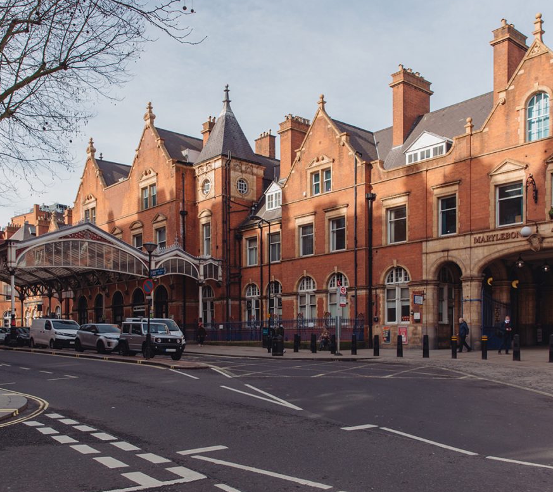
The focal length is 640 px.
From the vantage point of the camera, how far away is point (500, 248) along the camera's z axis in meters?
30.2

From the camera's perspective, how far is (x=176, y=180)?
48.6 metres

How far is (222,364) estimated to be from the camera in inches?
917

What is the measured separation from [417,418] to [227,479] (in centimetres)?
541

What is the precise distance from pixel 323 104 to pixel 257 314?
49.2 ft

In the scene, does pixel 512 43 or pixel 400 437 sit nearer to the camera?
pixel 400 437

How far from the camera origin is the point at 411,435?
397 inches

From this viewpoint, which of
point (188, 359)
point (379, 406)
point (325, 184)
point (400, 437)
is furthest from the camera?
point (325, 184)

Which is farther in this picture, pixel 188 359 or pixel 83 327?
pixel 83 327

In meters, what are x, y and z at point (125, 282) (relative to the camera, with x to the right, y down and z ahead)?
(-12.00, 2.90, 50.66)

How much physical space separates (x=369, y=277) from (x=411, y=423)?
2567 centimetres

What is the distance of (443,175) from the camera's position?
33.1m

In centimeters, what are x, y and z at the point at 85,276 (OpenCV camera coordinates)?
(-1504, 236, 5002)

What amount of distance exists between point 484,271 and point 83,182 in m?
42.8

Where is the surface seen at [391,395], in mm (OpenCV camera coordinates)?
(2613, 3415, 14556)

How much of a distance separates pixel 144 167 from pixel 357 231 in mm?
22674

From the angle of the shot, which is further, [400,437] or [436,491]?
[400,437]

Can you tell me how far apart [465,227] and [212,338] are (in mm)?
19416

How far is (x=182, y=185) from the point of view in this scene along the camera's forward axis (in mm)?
48853

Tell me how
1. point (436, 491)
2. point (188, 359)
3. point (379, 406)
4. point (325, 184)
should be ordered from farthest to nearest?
point (325, 184) → point (188, 359) → point (379, 406) → point (436, 491)

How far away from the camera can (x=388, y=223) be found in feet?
118

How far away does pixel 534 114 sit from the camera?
29.9m

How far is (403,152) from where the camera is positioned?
1438 inches
